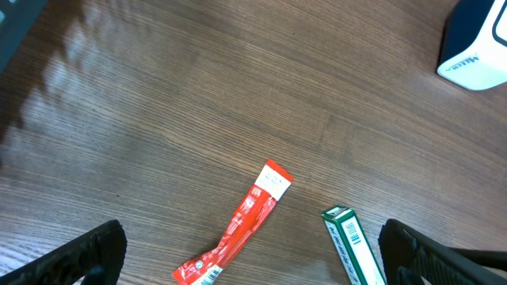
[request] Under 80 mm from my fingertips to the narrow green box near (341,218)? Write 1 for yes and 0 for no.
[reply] 0
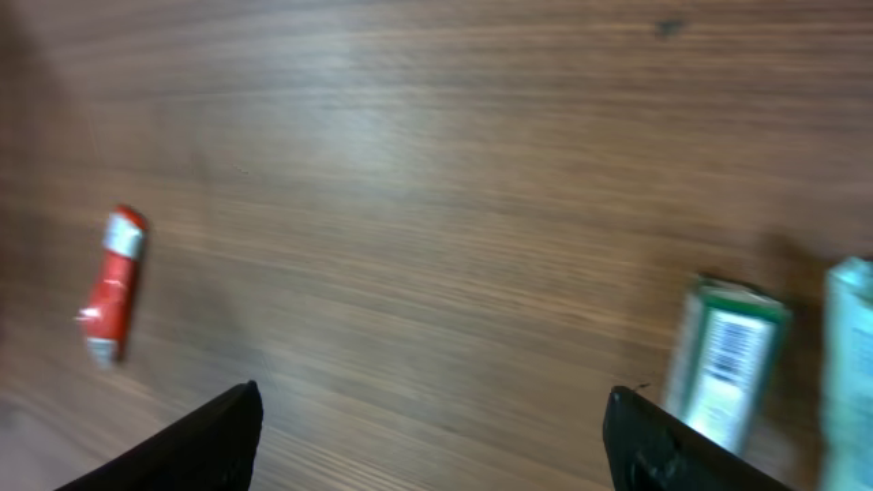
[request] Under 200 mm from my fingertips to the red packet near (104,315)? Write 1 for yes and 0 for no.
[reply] 0
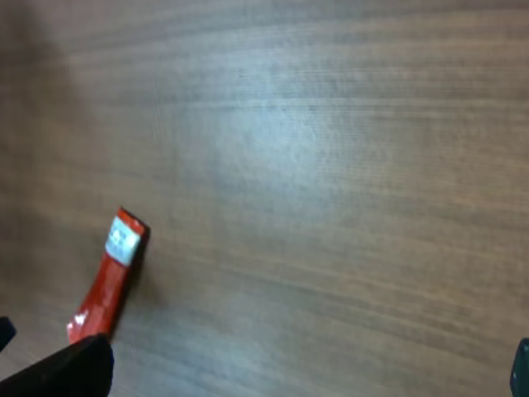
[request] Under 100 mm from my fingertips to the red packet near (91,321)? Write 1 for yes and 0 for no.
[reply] 0
